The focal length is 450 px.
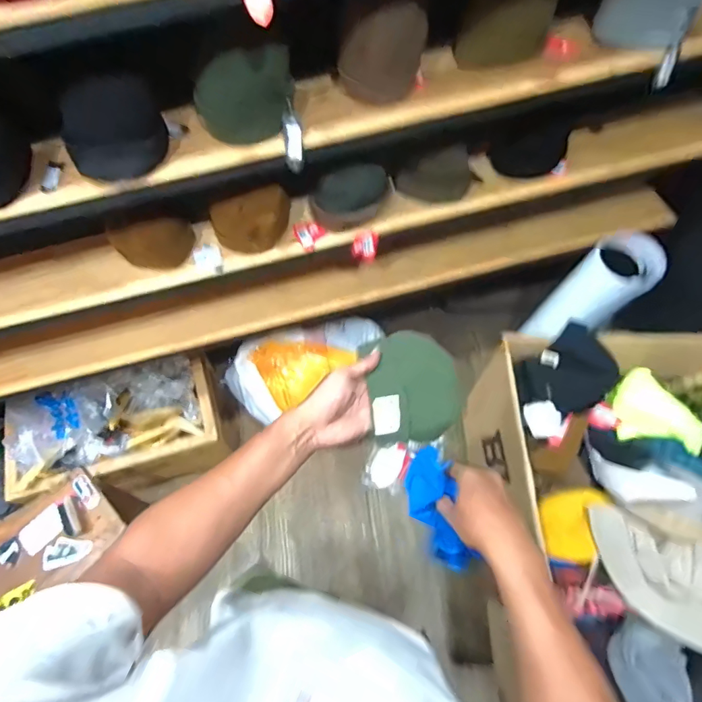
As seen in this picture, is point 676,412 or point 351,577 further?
point 351,577

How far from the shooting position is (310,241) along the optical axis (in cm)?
94.2

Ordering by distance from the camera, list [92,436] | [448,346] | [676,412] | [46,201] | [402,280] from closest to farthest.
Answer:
[46,201], [676,412], [402,280], [92,436], [448,346]

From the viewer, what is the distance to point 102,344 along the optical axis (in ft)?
3.535

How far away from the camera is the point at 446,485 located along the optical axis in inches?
21.44

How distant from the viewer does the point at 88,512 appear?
0.987 m

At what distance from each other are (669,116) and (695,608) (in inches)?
38.66

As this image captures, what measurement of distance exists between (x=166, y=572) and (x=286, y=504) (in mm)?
1128

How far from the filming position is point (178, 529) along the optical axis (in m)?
0.414

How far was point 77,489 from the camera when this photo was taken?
1013mm

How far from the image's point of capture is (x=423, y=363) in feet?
1.815

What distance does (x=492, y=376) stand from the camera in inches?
39.65

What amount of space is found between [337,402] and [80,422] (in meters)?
1.131

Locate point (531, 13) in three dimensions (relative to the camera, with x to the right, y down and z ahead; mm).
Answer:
(275, -519, 777)

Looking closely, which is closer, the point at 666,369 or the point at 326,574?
the point at 666,369

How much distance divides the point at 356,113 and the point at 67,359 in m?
0.888

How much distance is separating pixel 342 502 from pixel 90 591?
1226mm

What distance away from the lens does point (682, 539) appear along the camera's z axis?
782 millimetres

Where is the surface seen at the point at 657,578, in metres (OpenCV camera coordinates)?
(0.525, 0.397, 0.786)

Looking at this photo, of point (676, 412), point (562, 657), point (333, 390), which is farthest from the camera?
point (676, 412)

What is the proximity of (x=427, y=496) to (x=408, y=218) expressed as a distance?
61.4 centimetres

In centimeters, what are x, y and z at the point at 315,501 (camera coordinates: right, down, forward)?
(-12.8, 52.4, 149.4)

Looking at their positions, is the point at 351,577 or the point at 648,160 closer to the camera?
the point at 648,160
